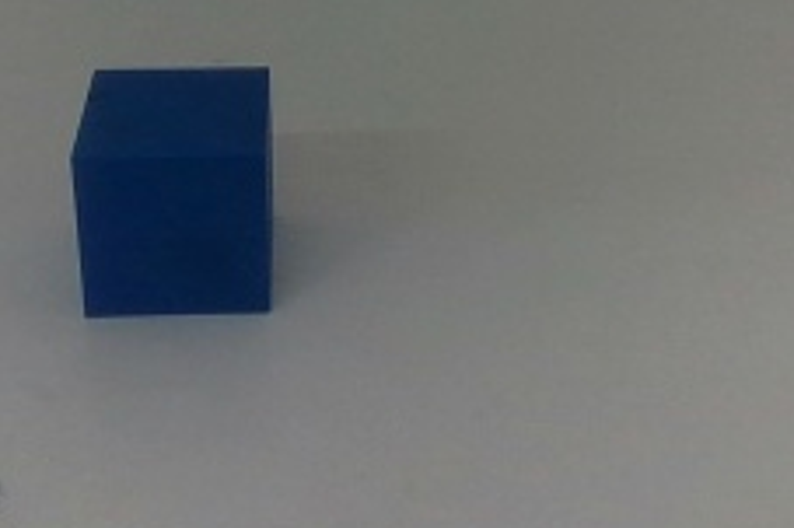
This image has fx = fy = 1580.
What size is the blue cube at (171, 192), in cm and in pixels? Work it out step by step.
Actual size ~ 7.0 cm
Edge pixels: (171, 68), (171, 312)
Size in pixels = 312 - 68 = 244 px
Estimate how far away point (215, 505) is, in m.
0.358
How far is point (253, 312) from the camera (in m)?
0.427
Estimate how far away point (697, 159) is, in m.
0.507
